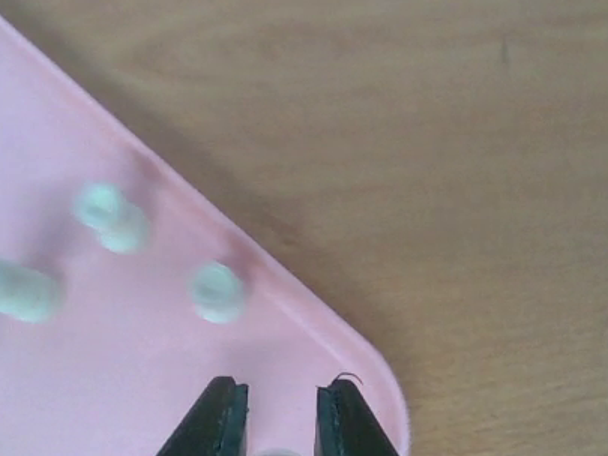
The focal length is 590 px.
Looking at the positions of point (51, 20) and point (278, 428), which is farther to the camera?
point (51, 20)

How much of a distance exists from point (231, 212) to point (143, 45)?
0.075 m

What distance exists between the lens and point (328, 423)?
77 millimetres

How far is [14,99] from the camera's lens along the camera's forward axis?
0.209 meters

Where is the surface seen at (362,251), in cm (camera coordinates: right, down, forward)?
(2.0, 0.8, 20.3)

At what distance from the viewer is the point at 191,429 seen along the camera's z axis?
74mm

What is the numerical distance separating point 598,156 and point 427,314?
88mm

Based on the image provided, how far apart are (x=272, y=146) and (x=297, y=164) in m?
0.011

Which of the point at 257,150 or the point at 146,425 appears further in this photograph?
the point at 257,150

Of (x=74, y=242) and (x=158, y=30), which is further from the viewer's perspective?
(x=158, y=30)

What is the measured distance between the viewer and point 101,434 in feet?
0.596

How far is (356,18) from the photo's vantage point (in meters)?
0.227

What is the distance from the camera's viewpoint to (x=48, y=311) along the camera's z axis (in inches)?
7.37

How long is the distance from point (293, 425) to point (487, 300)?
76 mm

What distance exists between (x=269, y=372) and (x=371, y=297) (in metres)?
0.042

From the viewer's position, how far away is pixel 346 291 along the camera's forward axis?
19.9 cm

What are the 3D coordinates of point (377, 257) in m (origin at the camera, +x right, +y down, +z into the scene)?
(0.025, 0.010, 0.203)

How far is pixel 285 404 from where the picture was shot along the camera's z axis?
0.187 metres

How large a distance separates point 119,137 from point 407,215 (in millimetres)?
103

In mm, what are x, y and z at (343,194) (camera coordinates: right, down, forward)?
(14, -12, 208)

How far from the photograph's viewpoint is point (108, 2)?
0.735ft
